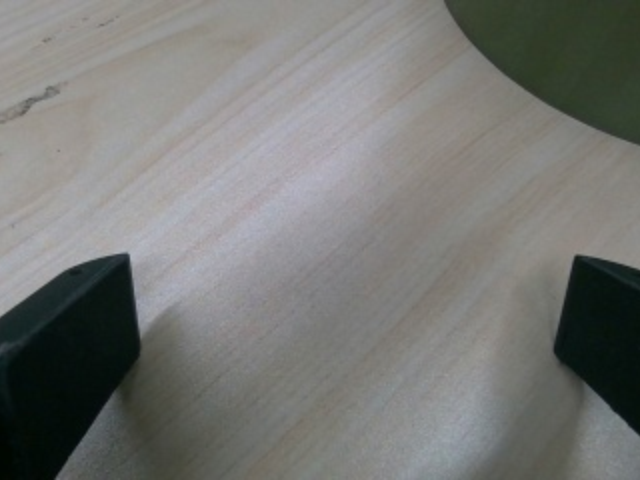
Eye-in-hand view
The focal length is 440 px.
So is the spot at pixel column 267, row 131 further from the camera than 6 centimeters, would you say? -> yes
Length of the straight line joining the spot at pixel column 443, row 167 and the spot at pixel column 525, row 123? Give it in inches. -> Looks like 1.2 inches.
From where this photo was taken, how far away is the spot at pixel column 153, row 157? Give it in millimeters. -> Around 119 millimeters.
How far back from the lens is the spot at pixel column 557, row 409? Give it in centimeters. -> Roughly 9.4 centimeters.
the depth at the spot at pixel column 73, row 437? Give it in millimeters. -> It's 65 millimeters away.
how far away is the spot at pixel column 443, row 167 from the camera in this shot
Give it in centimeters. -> Looks like 12.1 centimeters.
